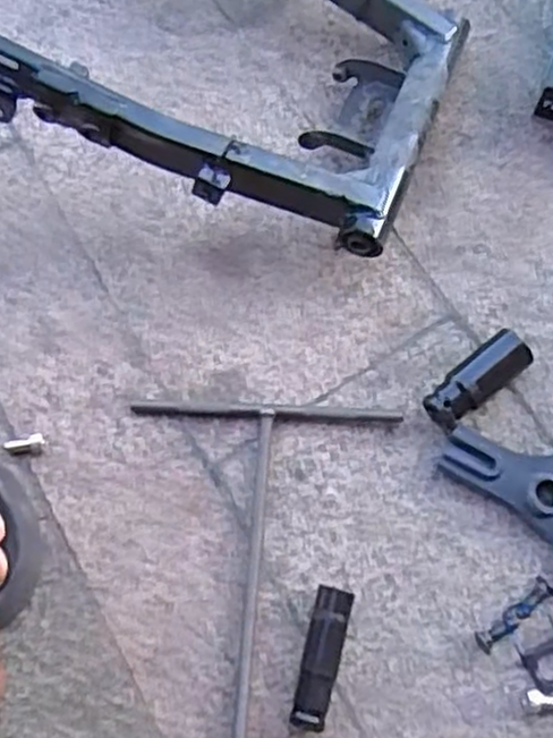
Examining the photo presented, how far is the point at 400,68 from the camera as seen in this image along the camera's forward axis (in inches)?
24.09

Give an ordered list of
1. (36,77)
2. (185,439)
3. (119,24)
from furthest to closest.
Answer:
(119,24)
(185,439)
(36,77)

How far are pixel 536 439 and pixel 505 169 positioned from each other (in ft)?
0.658

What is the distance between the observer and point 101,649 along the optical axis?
535 mm

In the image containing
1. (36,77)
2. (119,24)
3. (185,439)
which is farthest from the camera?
(119,24)

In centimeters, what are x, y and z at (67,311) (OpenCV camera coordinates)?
(-14.7, -4.3, 58.7)

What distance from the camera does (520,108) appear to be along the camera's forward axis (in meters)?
0.617

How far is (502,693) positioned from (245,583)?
0.532 feet

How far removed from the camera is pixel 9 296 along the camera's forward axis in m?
0.591

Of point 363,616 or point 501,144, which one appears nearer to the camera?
point 363,616

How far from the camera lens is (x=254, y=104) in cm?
62.8

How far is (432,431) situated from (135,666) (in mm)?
231

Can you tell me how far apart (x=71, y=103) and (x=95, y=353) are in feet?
0.561

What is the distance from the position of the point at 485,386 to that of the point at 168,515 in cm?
22.1

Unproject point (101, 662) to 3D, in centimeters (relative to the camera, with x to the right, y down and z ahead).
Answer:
(-10.4, 17.0, 53.4)

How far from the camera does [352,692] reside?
52.5cm

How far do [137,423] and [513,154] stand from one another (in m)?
0.339

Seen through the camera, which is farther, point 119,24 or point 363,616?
point 119,24

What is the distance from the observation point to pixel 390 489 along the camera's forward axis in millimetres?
553

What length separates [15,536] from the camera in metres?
0.533

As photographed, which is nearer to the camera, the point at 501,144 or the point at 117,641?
the point at 117,641

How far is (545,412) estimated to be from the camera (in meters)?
0.561

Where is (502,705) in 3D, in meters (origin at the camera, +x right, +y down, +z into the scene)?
(0.131, 0.190, 0.519)
